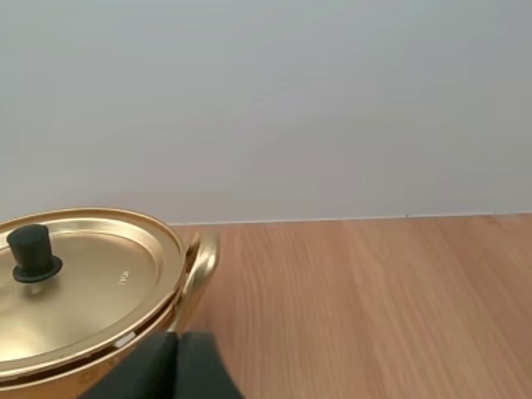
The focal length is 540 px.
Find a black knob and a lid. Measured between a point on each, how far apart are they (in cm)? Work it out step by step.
Black knob: at (29, 241), depth ≈ 27.2 cm
Lid: at (32, 295), depth ≈ 26.6 cm
Offset across the image ≈ 2.7 cm
Depth offset = 27.2 - 26.6 = 0.6 cm
Distance = sqrt(offset across the image^2 + depth offset^2) = sqrt(2.7^2 + 0.6^2) = 2.8 cm
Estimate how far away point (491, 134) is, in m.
0.459
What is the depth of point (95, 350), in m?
0.232
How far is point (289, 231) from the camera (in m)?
0.483
